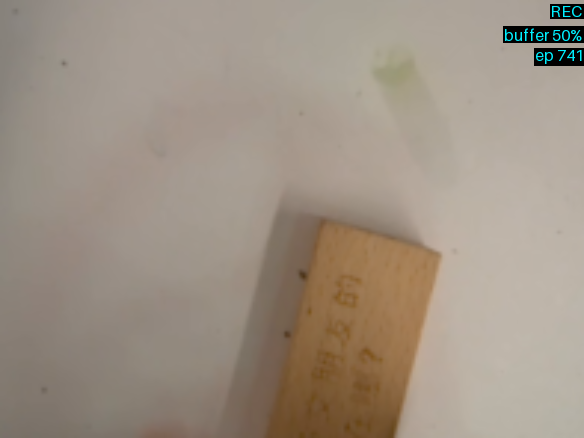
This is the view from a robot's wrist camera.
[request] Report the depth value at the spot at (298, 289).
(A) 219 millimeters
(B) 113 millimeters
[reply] (B) 113 millimeters
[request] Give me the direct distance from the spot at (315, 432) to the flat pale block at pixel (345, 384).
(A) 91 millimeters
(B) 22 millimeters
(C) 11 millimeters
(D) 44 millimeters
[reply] (C) 11 millimeters
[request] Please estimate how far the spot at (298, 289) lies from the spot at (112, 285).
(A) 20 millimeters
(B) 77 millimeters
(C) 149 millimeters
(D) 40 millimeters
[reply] (D) 40 millimeters
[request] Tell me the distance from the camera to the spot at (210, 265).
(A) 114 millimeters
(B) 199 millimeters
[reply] (A) 114 millimeters
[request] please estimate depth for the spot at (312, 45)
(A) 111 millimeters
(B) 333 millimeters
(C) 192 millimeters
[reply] (A) 111 millimeters
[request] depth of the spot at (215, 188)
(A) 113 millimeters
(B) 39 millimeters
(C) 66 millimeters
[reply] (A) 113 millimeters
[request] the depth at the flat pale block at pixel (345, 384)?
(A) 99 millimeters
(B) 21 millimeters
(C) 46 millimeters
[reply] (A) 99 millimeters
